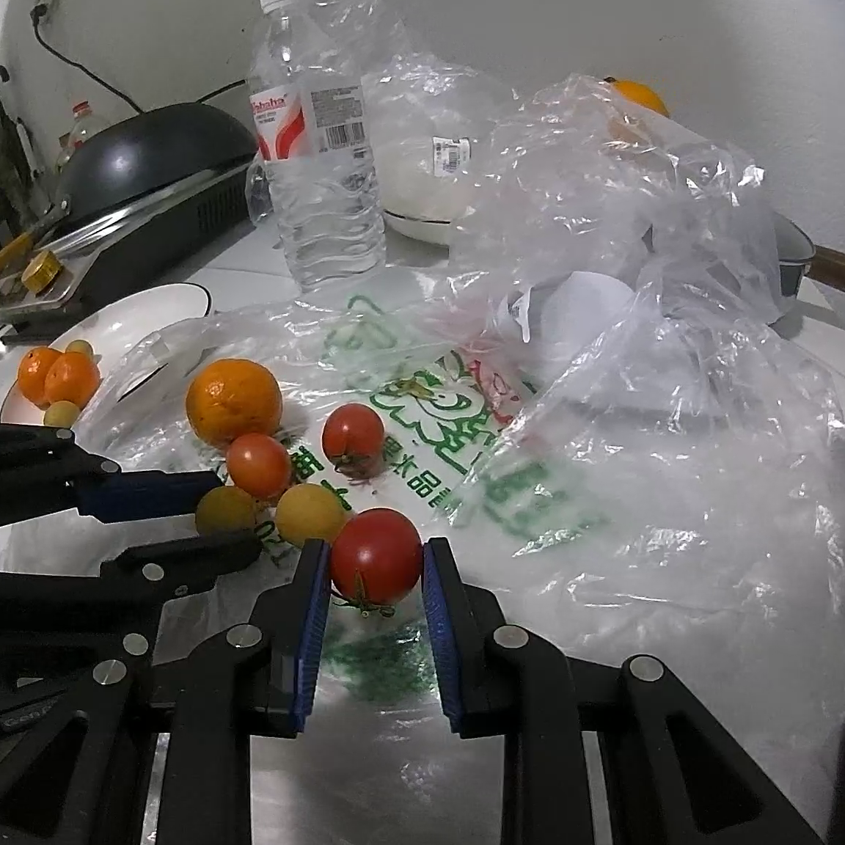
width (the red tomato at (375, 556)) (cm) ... 2.5
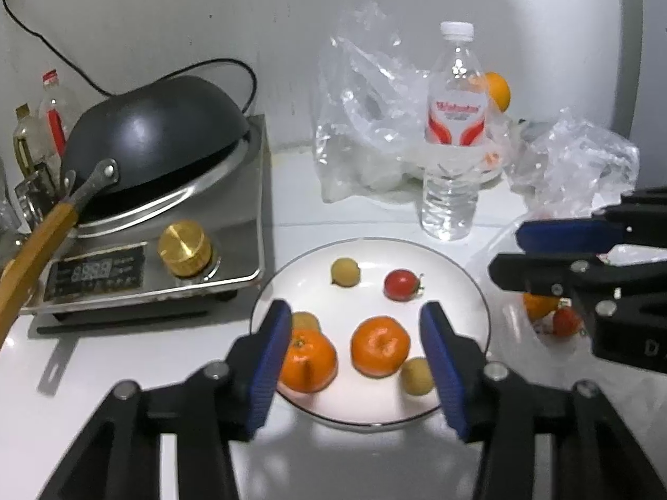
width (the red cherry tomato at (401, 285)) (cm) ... 3.0
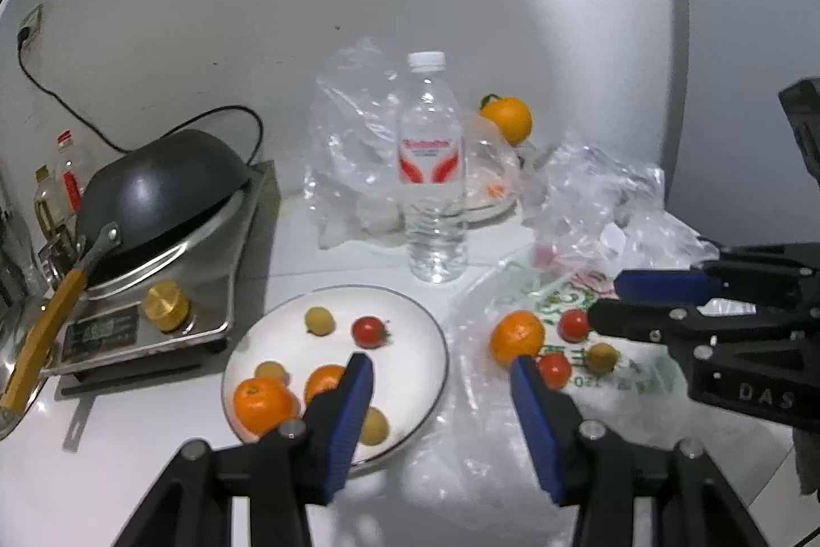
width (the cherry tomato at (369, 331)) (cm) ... 2.9
